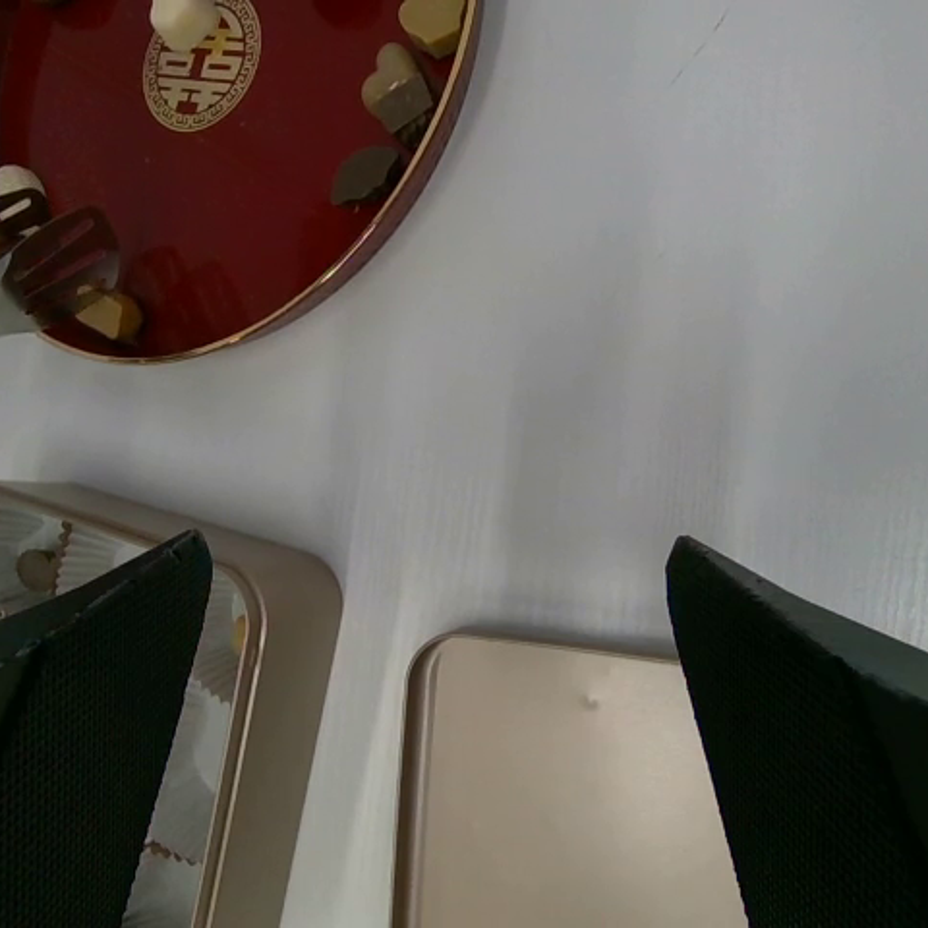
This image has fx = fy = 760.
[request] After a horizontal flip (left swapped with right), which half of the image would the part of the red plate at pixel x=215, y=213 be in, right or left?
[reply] Right
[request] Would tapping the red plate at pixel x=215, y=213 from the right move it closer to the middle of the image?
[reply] No
